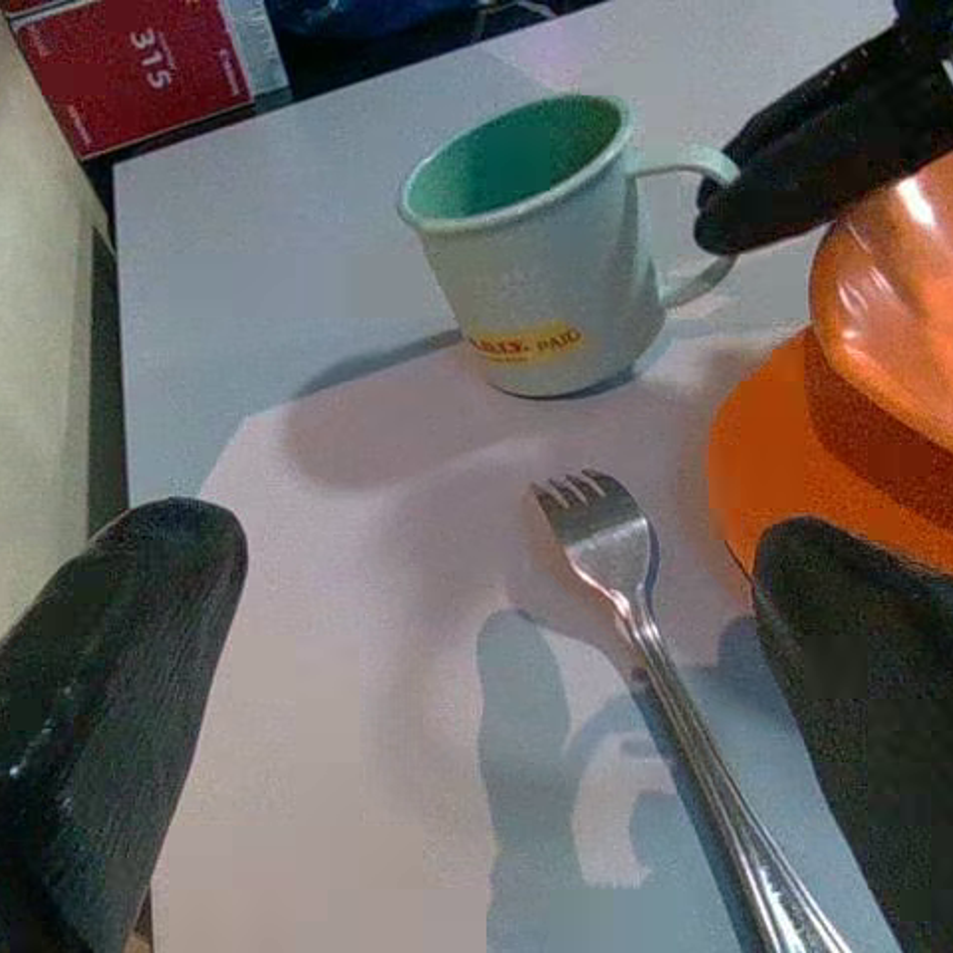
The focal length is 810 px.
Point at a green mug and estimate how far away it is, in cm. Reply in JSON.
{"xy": [523, 209], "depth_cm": 24.4}
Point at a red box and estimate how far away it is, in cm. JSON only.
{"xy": [130, 70], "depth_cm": 64.1}
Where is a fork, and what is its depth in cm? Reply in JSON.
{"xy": [602, 527], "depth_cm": 23.9}
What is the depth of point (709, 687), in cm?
20.5
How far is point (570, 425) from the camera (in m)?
0.29
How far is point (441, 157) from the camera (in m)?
0.30
